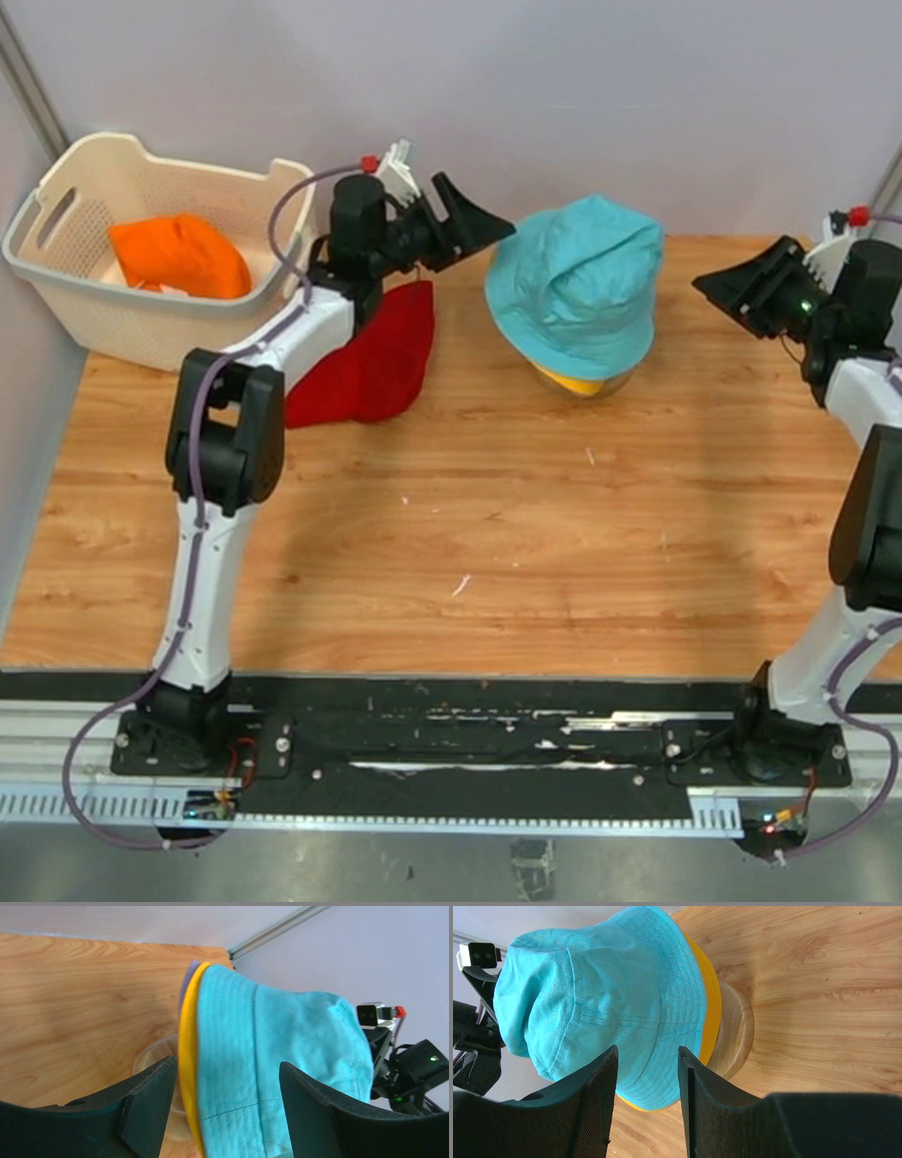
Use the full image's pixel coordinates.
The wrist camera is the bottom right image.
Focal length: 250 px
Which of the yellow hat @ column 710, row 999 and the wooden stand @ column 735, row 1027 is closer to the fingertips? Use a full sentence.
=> Of the wooden stand @ column 735, row 1027 and the yellow hat @ column 710, row 999, the one with less distance to the fingertips is the yellow hat.
